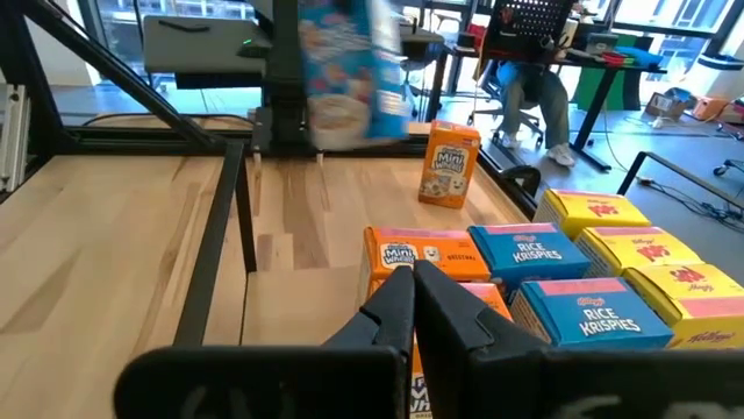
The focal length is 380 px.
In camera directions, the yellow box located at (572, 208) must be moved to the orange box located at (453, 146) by 4.3 centimetres to the left, 9.2 centimetres up and 25.1 centimetres forward.
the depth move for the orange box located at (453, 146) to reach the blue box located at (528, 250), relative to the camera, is closer
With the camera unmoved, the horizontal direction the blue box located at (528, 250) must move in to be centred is left.
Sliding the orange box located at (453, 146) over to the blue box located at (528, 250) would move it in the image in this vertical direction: down.
